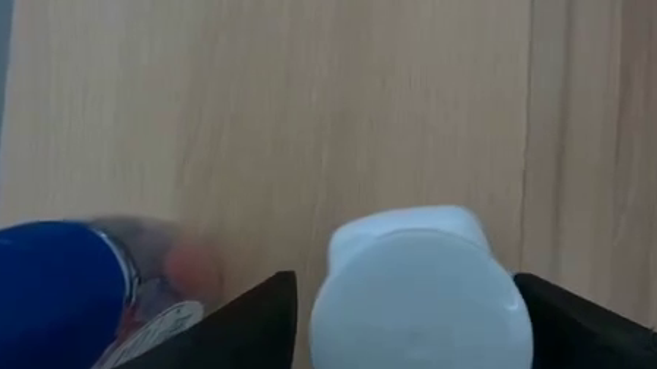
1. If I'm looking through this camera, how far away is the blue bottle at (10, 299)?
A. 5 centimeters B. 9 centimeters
B. 9 centimeters
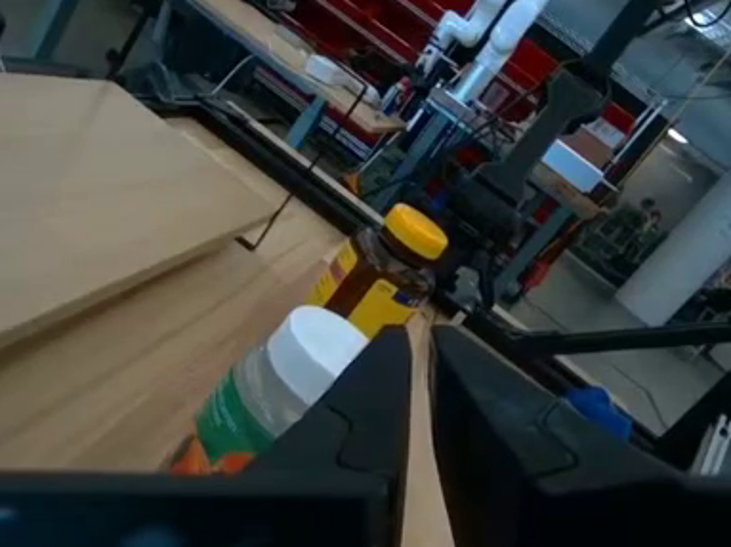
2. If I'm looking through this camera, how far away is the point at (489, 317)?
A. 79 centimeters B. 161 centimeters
A. 79 centimeters
